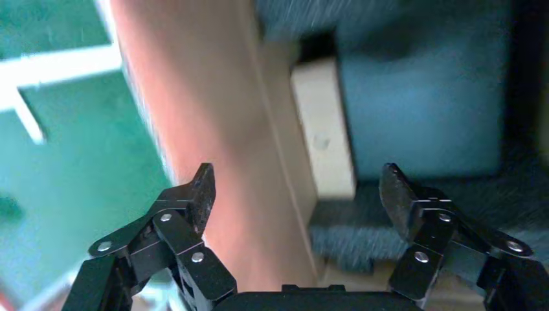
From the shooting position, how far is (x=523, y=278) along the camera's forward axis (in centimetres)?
8.1

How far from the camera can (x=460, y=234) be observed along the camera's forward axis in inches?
4.12

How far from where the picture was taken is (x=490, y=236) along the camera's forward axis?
0.098 m

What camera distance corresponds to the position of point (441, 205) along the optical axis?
11.7 centimetres

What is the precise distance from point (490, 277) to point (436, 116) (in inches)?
11.87

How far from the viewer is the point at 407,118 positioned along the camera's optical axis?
362mm

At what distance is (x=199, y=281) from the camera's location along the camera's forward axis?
0.260 feet

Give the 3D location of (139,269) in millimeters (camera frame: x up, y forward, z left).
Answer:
(-40, 100, 49)

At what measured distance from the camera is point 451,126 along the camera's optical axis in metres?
0.350

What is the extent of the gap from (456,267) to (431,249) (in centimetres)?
2.5

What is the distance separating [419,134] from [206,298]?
1.198 ft

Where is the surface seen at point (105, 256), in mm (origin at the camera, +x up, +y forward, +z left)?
(-32, 90, 55)

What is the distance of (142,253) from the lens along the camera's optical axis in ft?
0.326

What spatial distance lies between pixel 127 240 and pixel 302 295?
0.063 metres

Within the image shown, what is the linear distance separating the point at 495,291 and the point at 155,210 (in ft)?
0.413

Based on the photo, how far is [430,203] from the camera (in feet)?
0.386

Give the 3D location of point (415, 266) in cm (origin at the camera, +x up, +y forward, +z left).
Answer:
(-3.1, 8.1, -4.1)
